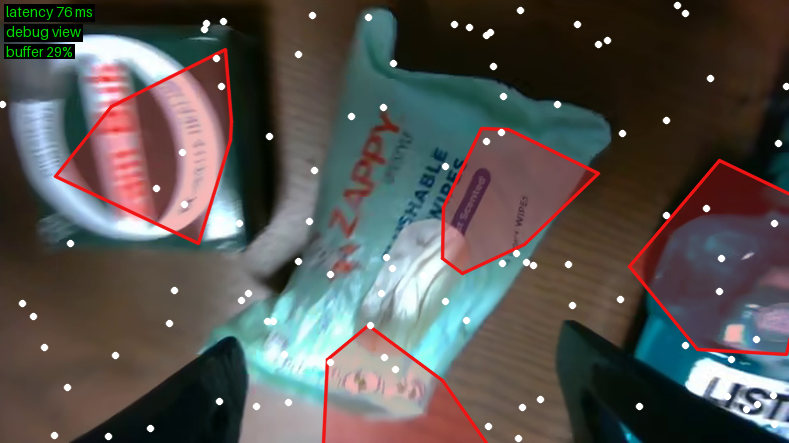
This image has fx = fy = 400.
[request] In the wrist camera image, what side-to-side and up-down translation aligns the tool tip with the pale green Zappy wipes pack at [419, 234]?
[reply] In the plane perpendicular to the gripper's axis, the tool must move to align with the pale green Zappy wipes pack at [419, 234] by 0.3 inches to the right and 0.9 inches up.
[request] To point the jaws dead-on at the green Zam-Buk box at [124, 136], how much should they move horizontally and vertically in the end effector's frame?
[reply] In the wrist camera view, aligning the jaws with the green Zam-Buk box at [124, 136] takes a move of 2.8 inches to the left and 1.9 inches up.
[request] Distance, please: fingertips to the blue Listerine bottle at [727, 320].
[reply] The separation between the fingertips and the blue Listerine bottle at [727, 320] measures 3.8 inches.
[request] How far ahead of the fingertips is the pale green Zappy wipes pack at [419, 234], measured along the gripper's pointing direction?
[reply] Along where the gripper points, the separation between its tips and the pale green Zappy wipes pack at [419, 234] is 0.9 inches.
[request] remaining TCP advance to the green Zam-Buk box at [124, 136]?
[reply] Ignoring sideways offset, the green Zam-Buk box at [124, 136] is ahead of the fingertips along the approach axis by 1.3 inches.
